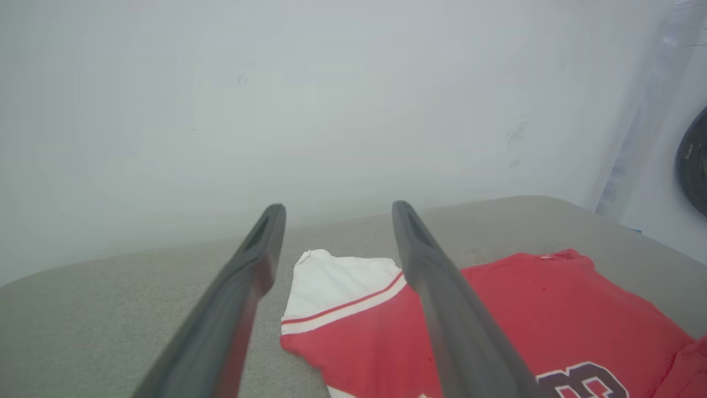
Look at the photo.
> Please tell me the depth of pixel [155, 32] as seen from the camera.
18.0 in.
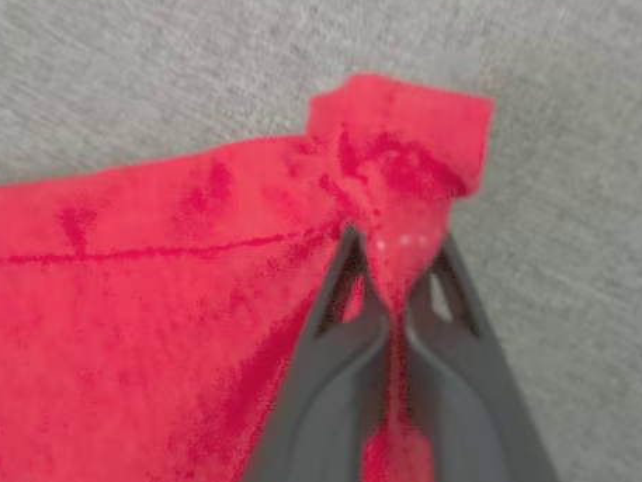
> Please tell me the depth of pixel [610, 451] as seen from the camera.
5.6 in.
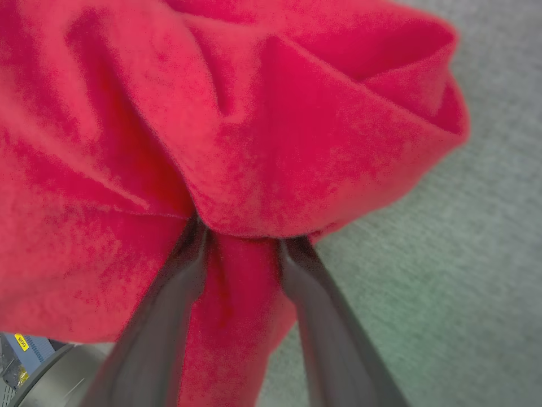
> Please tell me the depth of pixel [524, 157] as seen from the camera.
2.9 in.
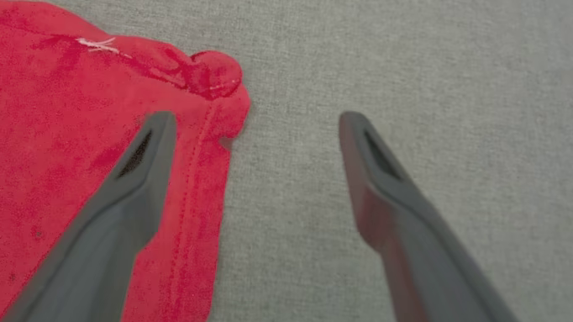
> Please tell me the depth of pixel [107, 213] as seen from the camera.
3.0 in.
